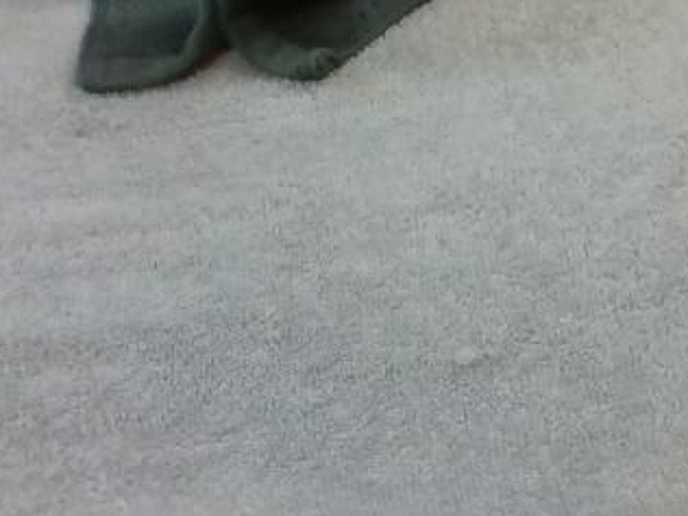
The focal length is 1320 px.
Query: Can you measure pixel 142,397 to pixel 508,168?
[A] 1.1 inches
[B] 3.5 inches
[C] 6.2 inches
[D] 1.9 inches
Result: [C]
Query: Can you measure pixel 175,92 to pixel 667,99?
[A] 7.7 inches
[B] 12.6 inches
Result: [A]
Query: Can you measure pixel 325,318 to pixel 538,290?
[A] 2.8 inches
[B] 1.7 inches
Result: [A]
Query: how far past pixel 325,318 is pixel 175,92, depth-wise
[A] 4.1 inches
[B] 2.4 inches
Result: [A]
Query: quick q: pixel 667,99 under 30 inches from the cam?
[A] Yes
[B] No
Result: [A]
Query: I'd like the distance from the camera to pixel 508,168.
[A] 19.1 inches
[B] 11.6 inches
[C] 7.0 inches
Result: [A]
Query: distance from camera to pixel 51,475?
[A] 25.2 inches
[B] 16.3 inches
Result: [B]
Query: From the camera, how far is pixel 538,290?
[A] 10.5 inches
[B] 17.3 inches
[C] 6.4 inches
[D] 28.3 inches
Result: [B]
